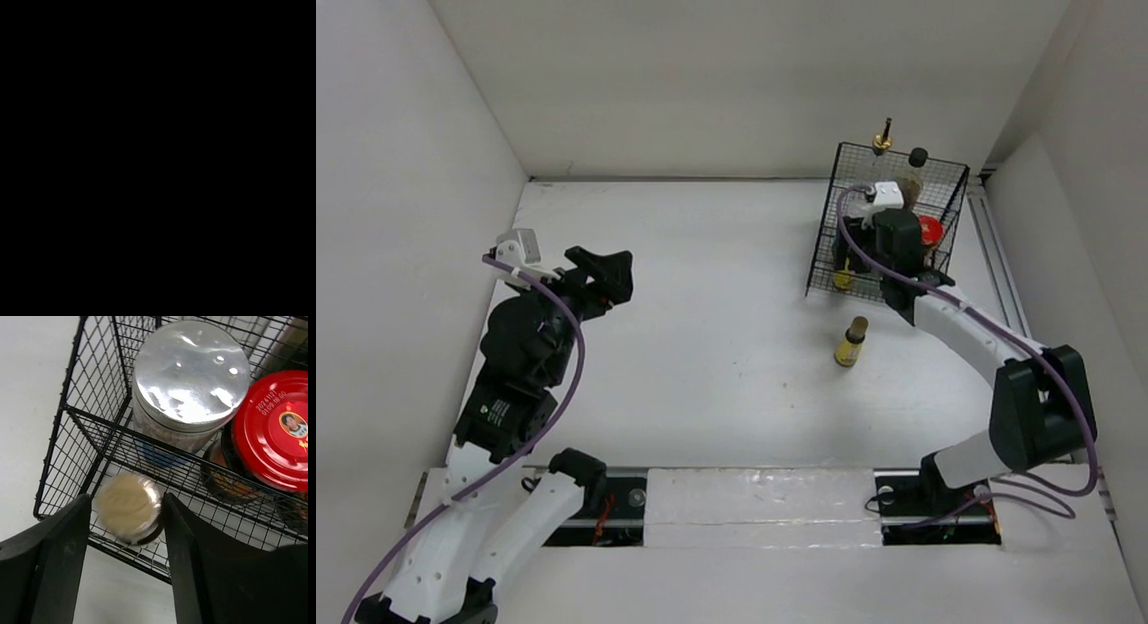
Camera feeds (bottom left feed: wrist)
The red-lidded jar near (x=294, y=430) lies roughly 95 mm from the fingertips.
Projected onto the approach axis, the distance from the fingertips to the silver-topped white shaker near (x=192, y=372) comes to 37 mm.
To line up with the silver-topped white shaker near (x=192, y=372), the gripper must shift right.
